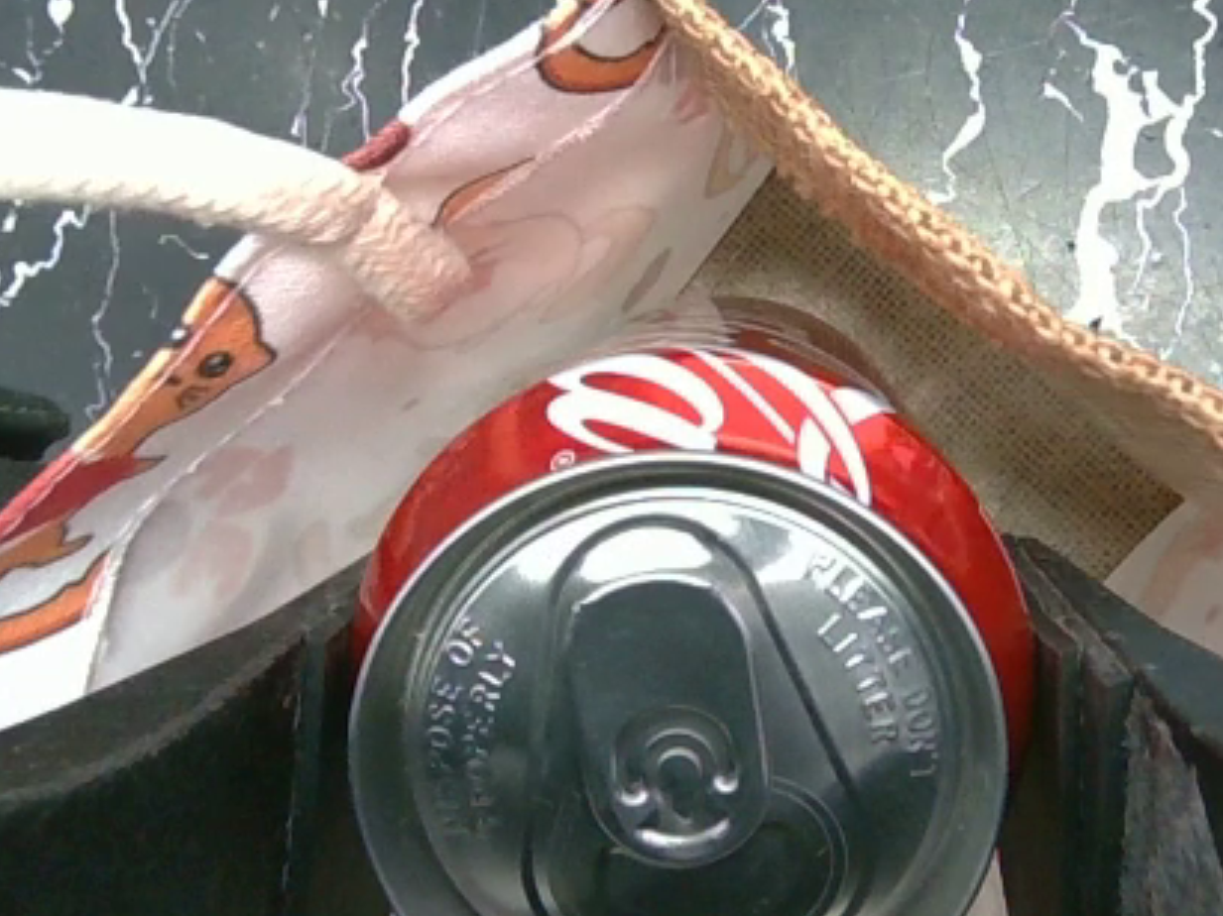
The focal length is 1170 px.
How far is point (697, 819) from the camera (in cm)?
9.8
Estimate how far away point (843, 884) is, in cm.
10.1
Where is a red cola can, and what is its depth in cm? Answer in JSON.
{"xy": [694, 703], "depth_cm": 9.7}
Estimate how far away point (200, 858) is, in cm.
7.6
